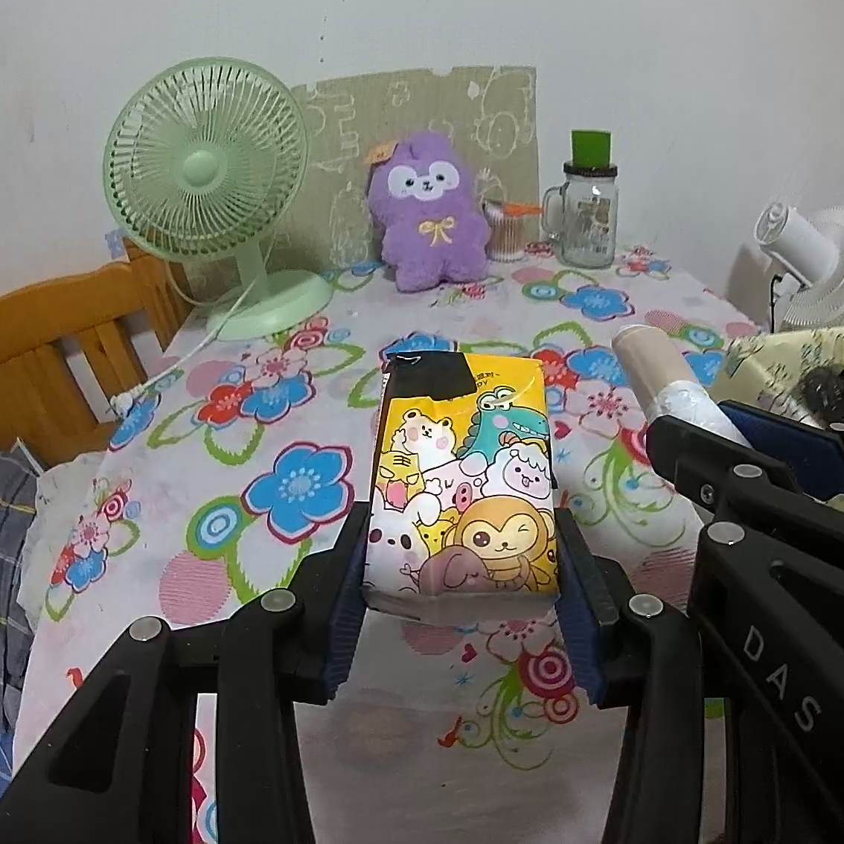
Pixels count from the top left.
Is the x-value of the yellow cartoon-printed tissue pack larger than that of the green desk fan in the image?
yes

Would the yellow cartoon-printed tissue pack take up less of the picture if it were relocated to the green desk fan's position?
yes

Suppose the green desk fan stays put and the yellow cartoon-printed tissue pack gets nudged away from it. Seen from the camera, does the yellow cartoon-printed tissue pack slide left or right?
right

Does a band rising from the image's bottom edge touch the yellow cartoon-printed tissue pack before it touches the green desk fan?
yes

Suppose the lens is sharp at the distance of the green desk fan. Is the yellow cartoon-printed tissue pack blurry from being in front of the focus or behind the focus?
in front of the focus

